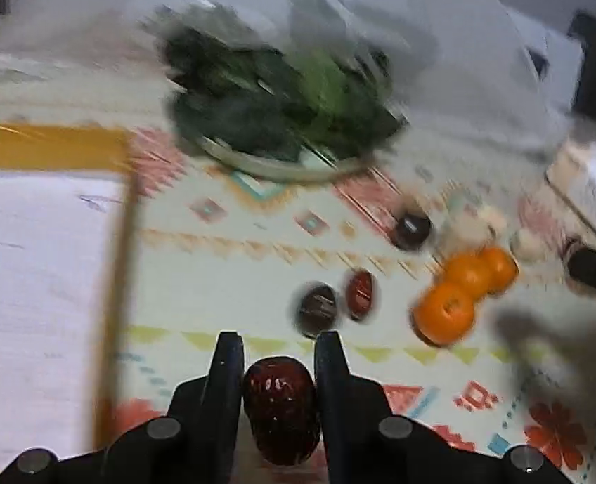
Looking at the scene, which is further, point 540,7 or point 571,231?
point 540,7

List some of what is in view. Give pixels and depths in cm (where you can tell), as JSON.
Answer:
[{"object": "dark plum", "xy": [318, 308], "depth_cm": 22.1}, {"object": "yellow-rimmed white tray", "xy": [113, 249]}, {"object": "dark red date", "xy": [280, 411], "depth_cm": 10.1}]

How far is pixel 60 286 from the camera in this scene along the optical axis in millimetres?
211

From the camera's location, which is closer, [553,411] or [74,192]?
[553,411]

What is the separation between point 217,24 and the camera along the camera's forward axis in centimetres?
49.9

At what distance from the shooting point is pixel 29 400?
0.16m

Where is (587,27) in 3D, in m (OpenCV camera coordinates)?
(1.149, -0.829, 1.260)

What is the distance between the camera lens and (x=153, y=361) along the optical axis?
0.20 meters

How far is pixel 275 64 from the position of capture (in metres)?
0.31

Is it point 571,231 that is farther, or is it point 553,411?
point 571,231

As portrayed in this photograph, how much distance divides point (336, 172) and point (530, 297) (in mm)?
182

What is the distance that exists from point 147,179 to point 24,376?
167mm

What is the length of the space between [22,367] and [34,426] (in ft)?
0.11

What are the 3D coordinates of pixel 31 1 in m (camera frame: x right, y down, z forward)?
(-0.287, -0.262, 0.350)

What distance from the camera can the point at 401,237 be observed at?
0.960 ft

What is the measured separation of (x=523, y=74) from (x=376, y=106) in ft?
0.85

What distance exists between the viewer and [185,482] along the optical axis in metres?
0.07

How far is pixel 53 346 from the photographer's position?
18.6 cm
